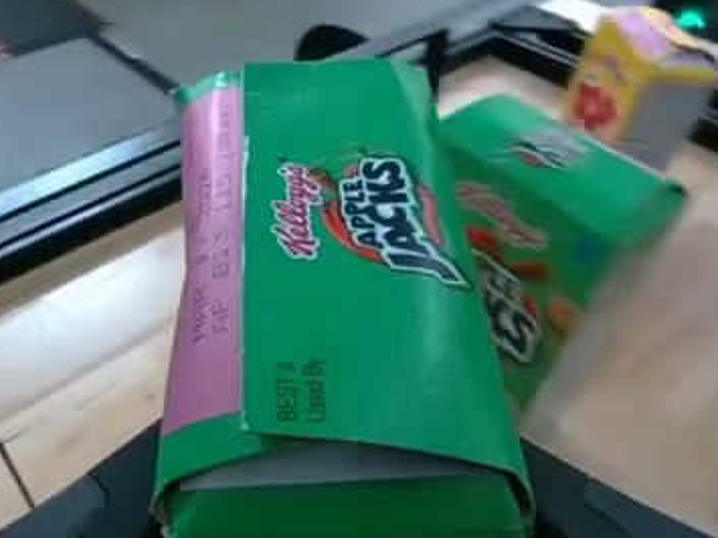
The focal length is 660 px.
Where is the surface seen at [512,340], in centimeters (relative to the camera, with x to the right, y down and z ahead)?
(5.1, 2.5, 23.2)

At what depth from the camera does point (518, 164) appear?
0.21 meters

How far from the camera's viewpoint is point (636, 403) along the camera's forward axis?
364 millimetres

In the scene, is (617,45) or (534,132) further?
(617,45)

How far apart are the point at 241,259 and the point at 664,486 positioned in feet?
1.04

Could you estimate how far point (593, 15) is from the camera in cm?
71.0

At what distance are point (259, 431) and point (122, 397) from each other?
296 millimetres

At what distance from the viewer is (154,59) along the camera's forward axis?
8.361ft

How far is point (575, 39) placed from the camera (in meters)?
0.65

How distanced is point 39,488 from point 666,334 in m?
0.35

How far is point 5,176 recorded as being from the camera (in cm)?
193.1

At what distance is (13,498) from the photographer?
0.924 feet

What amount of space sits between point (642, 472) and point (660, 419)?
37 millimetres

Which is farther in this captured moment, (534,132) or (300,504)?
(534,132)

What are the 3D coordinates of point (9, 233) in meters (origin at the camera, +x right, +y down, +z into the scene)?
(-0.221, -0.023, 0.389)

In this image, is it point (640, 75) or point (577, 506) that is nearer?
point (577, 506)

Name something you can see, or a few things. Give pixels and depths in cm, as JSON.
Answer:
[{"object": "gripped box", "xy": [340, 326], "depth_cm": 7.1}]

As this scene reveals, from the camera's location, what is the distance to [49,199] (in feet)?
1.38
